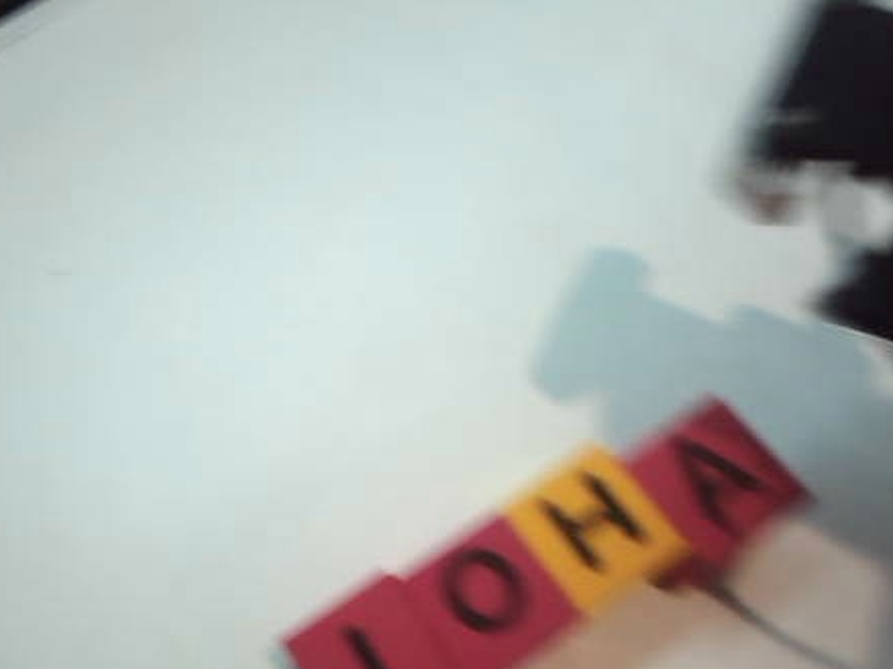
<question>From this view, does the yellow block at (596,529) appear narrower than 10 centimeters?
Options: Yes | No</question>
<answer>Yes</answer>
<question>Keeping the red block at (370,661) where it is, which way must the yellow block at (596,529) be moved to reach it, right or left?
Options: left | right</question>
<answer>left</answer>
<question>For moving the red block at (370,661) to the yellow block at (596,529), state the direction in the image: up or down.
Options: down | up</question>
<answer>up</answer>
